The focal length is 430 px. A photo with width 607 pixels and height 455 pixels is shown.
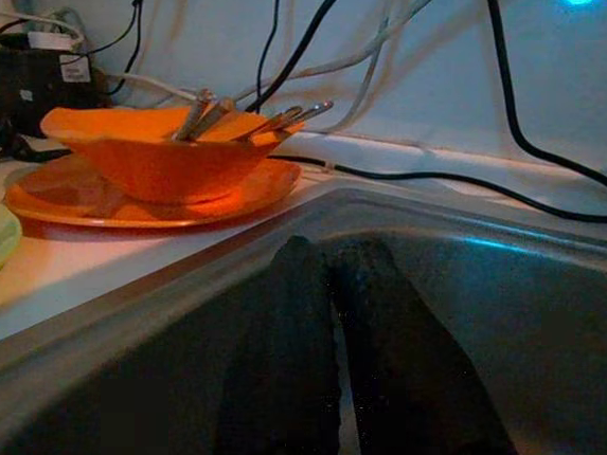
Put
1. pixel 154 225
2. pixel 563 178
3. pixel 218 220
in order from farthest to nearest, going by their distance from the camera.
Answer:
pixel 563 178, pixel 218 220, pixel 154 225

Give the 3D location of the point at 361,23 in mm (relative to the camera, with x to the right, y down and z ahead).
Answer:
(57, -198, 412)

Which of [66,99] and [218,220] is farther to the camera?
[66,99]

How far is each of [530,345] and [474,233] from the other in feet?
0.294

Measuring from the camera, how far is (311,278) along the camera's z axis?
80mm

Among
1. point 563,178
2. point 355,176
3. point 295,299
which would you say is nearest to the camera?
point 295,299

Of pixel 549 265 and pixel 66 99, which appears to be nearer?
pixel 549 265

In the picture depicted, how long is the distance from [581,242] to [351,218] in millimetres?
165

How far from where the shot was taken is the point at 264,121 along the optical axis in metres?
0.395

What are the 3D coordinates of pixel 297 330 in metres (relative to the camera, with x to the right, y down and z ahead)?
(-0.001, 0.016, 0.066)

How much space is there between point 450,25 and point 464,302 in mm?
237

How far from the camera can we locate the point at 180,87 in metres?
0.555

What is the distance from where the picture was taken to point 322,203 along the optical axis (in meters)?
0.358

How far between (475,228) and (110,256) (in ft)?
0.846

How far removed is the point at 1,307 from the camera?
195 mm

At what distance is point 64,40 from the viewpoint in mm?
572

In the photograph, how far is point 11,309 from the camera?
0.638ft

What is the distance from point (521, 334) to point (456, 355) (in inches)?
11.29

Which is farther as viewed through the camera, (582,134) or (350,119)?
(350,119)

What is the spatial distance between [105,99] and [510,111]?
54.8cm

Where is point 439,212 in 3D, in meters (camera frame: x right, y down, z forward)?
(0.111, -0.012, 0.348)

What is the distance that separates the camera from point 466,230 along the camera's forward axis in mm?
325

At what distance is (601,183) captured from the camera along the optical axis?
31.8cm
